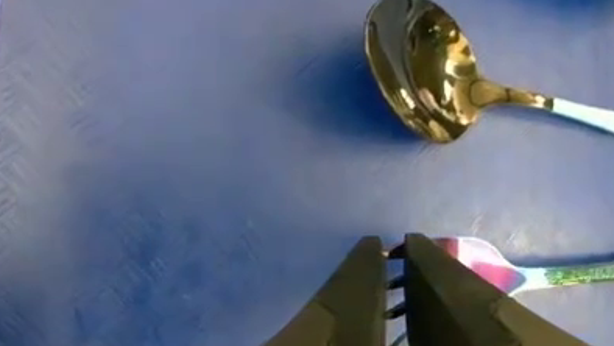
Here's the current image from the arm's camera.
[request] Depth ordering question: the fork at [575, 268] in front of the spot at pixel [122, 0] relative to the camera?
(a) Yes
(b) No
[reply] (b)
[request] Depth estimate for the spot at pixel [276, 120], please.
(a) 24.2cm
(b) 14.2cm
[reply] (b)
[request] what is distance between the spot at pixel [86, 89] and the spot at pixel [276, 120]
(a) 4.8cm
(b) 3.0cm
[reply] (a)
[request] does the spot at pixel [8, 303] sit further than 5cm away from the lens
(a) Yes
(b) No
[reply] (a)
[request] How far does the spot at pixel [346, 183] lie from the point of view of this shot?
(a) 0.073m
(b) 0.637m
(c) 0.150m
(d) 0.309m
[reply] (c)
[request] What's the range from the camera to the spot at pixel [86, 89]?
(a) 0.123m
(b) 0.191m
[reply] (a)
